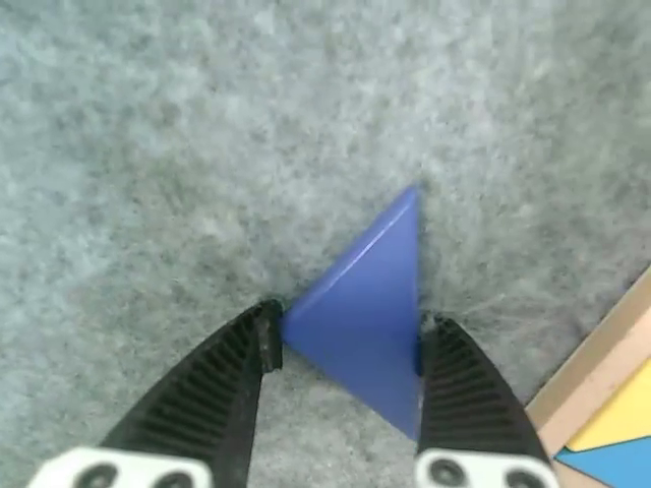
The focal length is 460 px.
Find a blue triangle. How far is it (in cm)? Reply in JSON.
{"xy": [353, 324], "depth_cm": 12.7}
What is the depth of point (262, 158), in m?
0.120
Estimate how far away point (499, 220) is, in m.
0.128
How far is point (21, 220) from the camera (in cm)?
12.3
